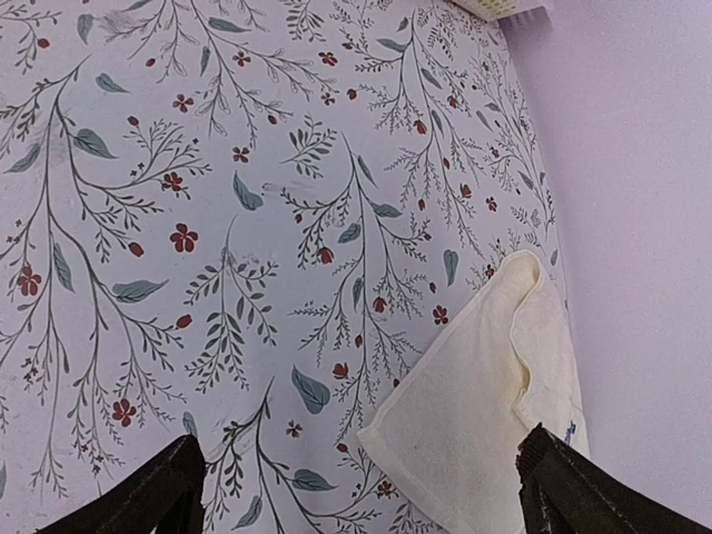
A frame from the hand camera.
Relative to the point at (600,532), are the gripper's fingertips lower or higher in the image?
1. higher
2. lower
1
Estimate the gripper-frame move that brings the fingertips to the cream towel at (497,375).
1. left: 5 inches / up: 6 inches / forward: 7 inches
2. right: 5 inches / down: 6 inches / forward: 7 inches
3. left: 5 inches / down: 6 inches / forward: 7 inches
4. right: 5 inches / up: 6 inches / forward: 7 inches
2
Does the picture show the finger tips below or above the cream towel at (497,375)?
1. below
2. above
1
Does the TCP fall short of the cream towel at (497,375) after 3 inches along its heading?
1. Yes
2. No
1
